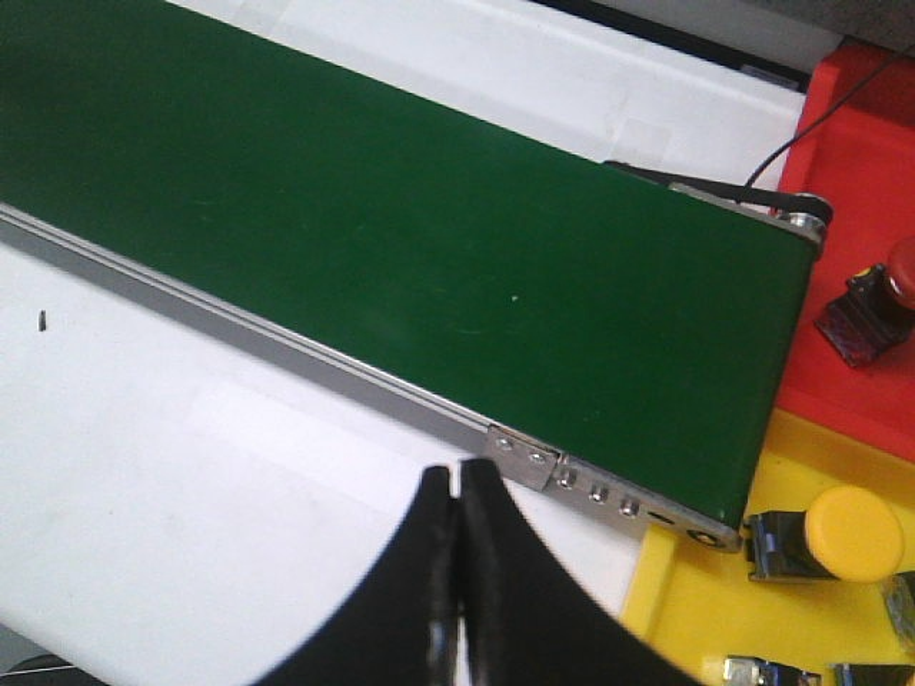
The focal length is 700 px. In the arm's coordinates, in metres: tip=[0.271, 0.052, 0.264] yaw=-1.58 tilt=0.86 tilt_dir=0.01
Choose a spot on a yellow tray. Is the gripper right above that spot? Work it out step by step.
Yellow tray: pixel (686, 602)
Where the gripper would land: (478, 630)
Gap right in the picture ≈ 0.099 m
Gap up in the picture ≈ 0.016 m
Picture right, in the arm's axes = (cos(yaw), sin(yaw)) = (cos(-1.58), sin(-1.58)) = (-0.009, -1.000)
Picture up, in the arm's axes = (-sin(yaw), cos(yaw)) = (1.000, -0.009)
Move = gap right × picture right + gap up × picture up = 0.099 × (-0.009, -1.000) + 0.016 × (1.000, -0.009) = (0.015, -0.099) m
New position = tip + move = (0.271, 0.052) + (0.015, -0.099) = (0.286, -0.047) m
Length of the move = √(0.015² + (-0.099)²) = 0.100 m
Lined up (within 0.02 m)? 0.100 ≥ 0.02, so no
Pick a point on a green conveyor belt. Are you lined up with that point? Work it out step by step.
Green conveyor belt: pixel (402, 215)
Where the gripper would land: (478, 630)
Gap right in the picture ≈ -0.031 m
Gap up in the picture ≈ 0.188 m
Picture right, in the arm's axes = (cos(yaw), sin(yaw)) = (cos(-1.58), sin(-1.58)) = (-0.009, -1.000)
Picture up, in the arm's axes = (-sin(yaw), cos(yaw)) = (1.000, -0.009)
Move = gap right × picture right + gap up × picture up = -0.031 × (-0.009, -1.000) + 0.188 × (1.000, -0.009) = (0.188, 0.029) m
New position = tip + move = (0.271, 0.052) + (0.188, 0.029) = (0.459, 0.081) m
Length of the move = √(0.188² + 0.029²) = 0.190 m
Lined up (within 0.02 m)? 0.190 ≥ 0.02, so no
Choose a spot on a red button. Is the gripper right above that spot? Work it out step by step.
Red button: pixel (875, 306)
Where the gripper would land: (478, 630)
Gap right in the picture ≈ 0.203 m
Gap up in the picture ≈ 0.144 m
Picture right, in the arm's axes = (cos(yaw), sin(yaw)) = (cos(-1.58), sin(-1.58)) = (-0.009, -1.000)
Picture up, in the arm's axes = (-sin(yaw), cos(yaw)) = (1.000, -0.009)
Move = gap right × picture right + gap up × picture up = 0.203 × (-0.009, -1.000) + 0.144 × (1.000, -0.009) = (0.142, -0.204) m
New position = tip + move = (0.271, 0.052) + (0.142, -0.204) = (0.413, -0.152) m
Length of the move = √(0.142² + (-0.204)²) = 0.249 m
Lined up (within 0.02 m)? 0.249 ≥ 0.02, so no
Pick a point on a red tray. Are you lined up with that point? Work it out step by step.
Red tray: pixel (858, 172)
Where the gripper would land: (478, 630)
Gap right in the picture ≈ 0.247 m
Gap up in the picture ≈ 0.262 m
Picture right, in the arm's axes = (cos(yaw), sin(yaw)) = (cos(-1.58), sin(-1.58)) = (-0.009, -1.000)
Picture up, in the arm's axes = (-sin(yaw), cos(yaw)) = (1.000, -0.009)
Move = gap right × picture right + gap up × picture up = 0.247 × (-0.009, -1.000) + 0.262 × (1.000, -0.009) = (0.260, -0.249) m
New position = tip + move = (0.271, 0.052) + (0.260, -0.249) = (0.531, -0.197) m
Length of the move = √(0.260² + (-0.249)²) = 0.360 m
Lined up (within 0.02 m)? 0.360 ≥ 0.02, so no
